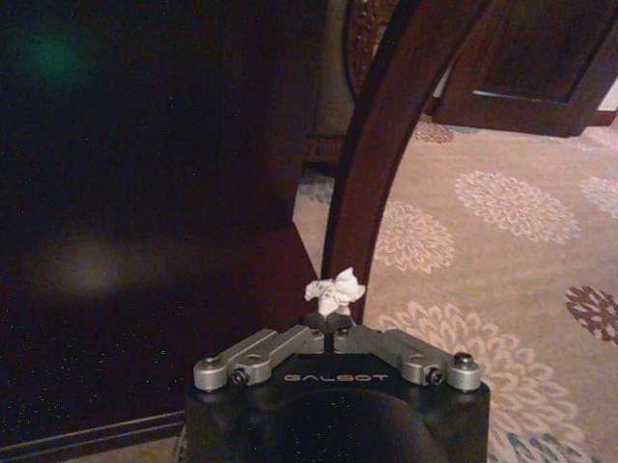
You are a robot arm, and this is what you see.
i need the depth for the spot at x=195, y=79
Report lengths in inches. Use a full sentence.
The spot at x=195, y=79 sits 25.2 inches from the camera.

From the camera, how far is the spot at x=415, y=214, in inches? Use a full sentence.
Measured from the camera, the spot at x=415, y=214 is 47.2 inches away.

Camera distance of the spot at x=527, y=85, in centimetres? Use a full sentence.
The spot at x=527, y=85 has a depth from the camera of 178.4 centimetres.

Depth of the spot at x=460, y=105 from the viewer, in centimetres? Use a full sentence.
In camera coordinates, the spot at x=460, y=105 has a depth of 182.0 centimetres.

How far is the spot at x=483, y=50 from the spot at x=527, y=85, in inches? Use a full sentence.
The distance separating the spot at x=483, y=50 and the spot at x=527, y=85 is roughly 12.1 inches.

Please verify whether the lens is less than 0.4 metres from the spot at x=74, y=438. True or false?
false

